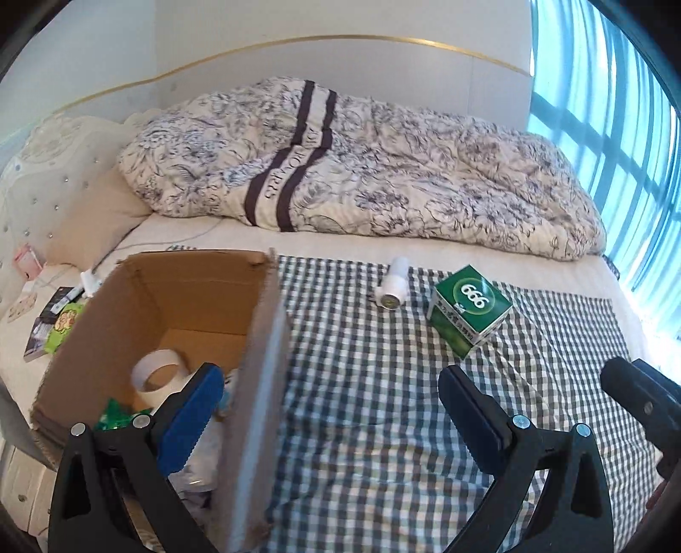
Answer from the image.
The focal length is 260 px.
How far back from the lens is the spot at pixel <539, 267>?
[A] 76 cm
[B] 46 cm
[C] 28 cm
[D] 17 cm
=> B
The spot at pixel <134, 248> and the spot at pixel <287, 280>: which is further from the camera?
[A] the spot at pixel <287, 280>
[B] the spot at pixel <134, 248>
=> B
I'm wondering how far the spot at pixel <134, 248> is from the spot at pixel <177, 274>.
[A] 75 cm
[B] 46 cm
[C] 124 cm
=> B
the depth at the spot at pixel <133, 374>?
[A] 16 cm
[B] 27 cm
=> B
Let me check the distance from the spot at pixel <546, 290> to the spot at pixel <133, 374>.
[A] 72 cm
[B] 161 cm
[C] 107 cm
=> A
